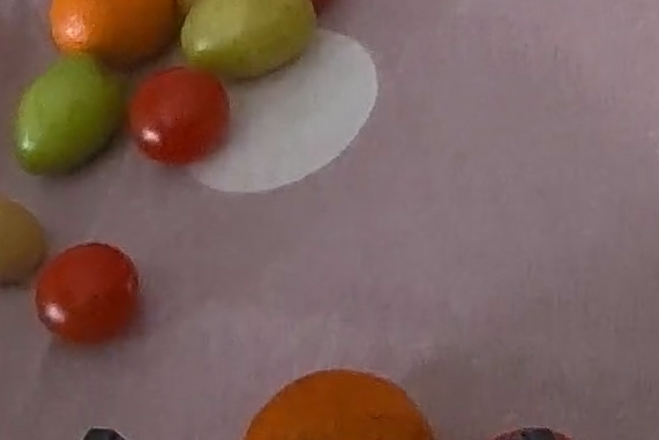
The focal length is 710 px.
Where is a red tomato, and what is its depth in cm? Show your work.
Position in the image: (179, 112)
Opposite edges: (170, 163), (186, 67)
Apparent size = sqrt((186 - 170)**2 + (163 - 67)**2) = 97 px
True size ~ 3.0 cm
Depth = focal length * true size / apparent size = 710 * 3.0 / 97 = 22.0 cm
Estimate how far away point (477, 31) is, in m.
0.220
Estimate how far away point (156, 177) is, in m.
0.224
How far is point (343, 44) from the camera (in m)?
0.234
